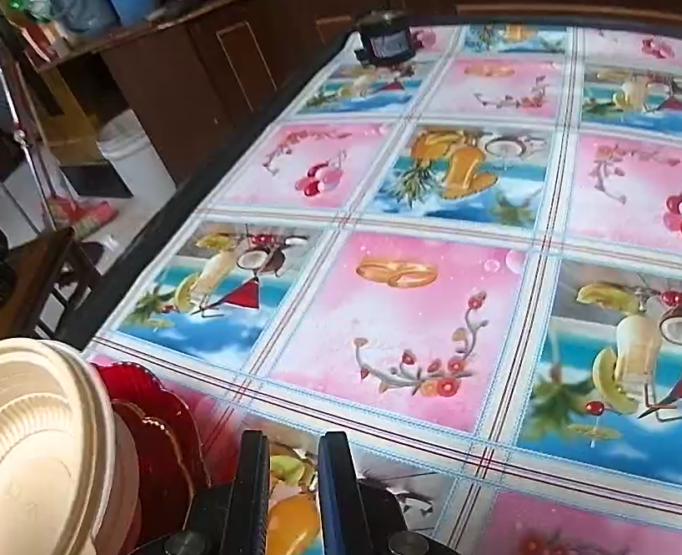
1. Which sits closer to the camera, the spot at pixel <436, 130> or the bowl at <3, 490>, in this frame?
bowl at <3, 490>
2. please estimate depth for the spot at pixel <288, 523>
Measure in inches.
8.7
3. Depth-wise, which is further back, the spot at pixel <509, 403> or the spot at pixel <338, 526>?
spot at pixel <509, 403>
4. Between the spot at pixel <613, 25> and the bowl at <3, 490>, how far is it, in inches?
28.5
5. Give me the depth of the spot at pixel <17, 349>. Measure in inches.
8.3
